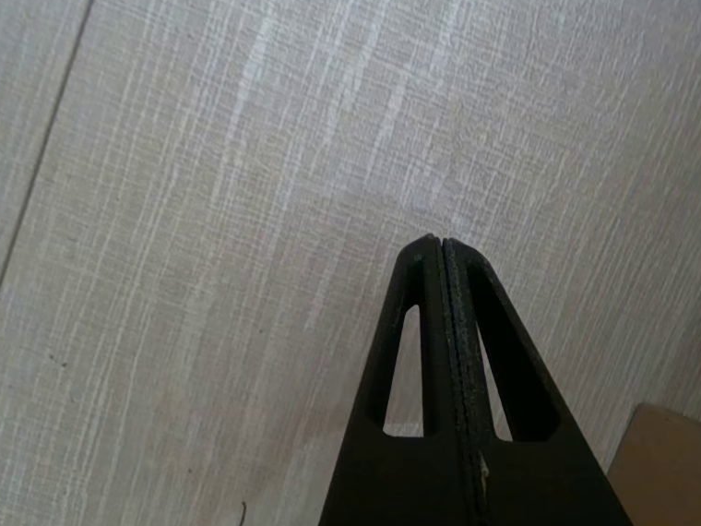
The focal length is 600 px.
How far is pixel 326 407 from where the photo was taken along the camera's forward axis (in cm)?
16.6

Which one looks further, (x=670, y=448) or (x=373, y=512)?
(x=670, y=448)

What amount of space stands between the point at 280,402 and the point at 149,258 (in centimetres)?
5.2

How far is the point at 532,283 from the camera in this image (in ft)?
0.533

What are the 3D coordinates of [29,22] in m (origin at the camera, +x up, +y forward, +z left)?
(0.059, 0.153, 0.078)

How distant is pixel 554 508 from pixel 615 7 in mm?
133

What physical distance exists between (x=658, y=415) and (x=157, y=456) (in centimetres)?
13.8

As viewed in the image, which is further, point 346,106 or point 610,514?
point 346,106

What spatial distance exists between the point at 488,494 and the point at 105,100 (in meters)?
0.134

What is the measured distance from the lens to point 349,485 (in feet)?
0.243

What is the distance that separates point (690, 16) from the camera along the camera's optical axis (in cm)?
15.2

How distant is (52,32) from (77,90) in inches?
0.58

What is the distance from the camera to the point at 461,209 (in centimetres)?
16.0

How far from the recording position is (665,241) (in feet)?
0.527

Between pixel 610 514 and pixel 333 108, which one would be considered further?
pixel 333 108

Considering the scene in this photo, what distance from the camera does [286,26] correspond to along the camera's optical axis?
15.3cm

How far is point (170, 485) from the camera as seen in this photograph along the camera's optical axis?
6.59 inches

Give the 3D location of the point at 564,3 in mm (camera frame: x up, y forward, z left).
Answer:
(66, 152, -55)

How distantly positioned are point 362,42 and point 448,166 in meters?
0.038

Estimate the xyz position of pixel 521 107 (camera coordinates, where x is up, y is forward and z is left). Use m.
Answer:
(0.041, 0.156, -0.044)

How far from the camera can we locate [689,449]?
0.485 ft
